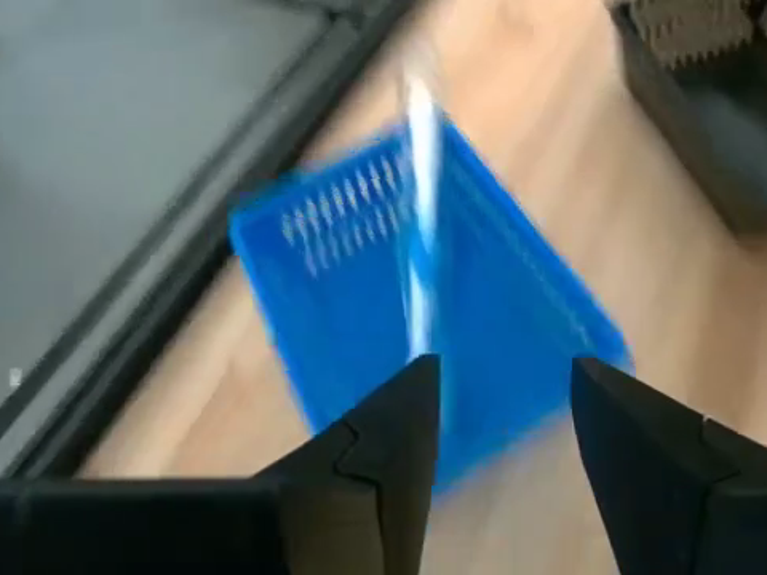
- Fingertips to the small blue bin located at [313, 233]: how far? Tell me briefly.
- The gap is 6.9 inches.
